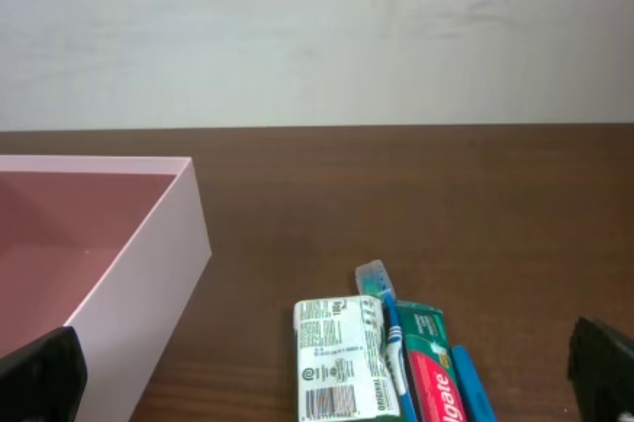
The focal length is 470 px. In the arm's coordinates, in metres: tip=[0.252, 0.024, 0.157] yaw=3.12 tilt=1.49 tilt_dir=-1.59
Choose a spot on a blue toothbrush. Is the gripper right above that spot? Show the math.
Blue toothbrush: at (373, 280)
Where the gripper would land: below the picture
Error right in the picture ≈ 0.037 m
Error up in the picture ≈ 0.201 m
Picture right, in the arm's axes = (cos(yaw), sin(yaw)) = (cos(3.12), sin(3.12)) = (-1.000, 0.022)
Picture up, in the arm's axes = (-sin(yaw), cos(yaw)) = (-0.022, -1.000)
Move = error right × picture right + error up × picture up = 0.037 × (-1.000, 0.022) + 0.201 × (-0.022, -1.000) = (-0.041, -0.200) m
Target = tip + move = (0.252, 0.024) + (-0.041, -0.200) = (0.211, -0.176) m
Distance to move = √((-0.041)² + (-0.200)²) = 0.204 m
Lined up (within 0.02 m)? 0.204 ≥ 0.02, so no
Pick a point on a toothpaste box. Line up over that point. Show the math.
Toothpaste box: at (431, 371)
Where the gripper would land: below the picture
Error right in the picture ≈ 0.062 m
Error up in the picture ≈ 0.115 m
Picture right, in the arm's axes = (cos(yaw), sin(yaw)) = (cos(3.12), sin(3.12)) = (-1.000, 0.022)
Picture up, in the arm's axes = (-sin(yaw), cos(yaw)) = (-0.022, -1.000)
Move = error right × picture right + error up × picture up = 0.062 × (-1.000, 0.022) + 0.115 × (-0.022, -1.000) = (-0.065, -0.114) m
Target = tip + move = (0.252, 0.024) + (-0.065, -0.114) = (0.187, -0.090) m
Distance to move = √((-0.065)² + (-0.114)²) = 0.131 m
Lined up before moving (within 0.02 m)? 0.131 ≥ 0.02, so no
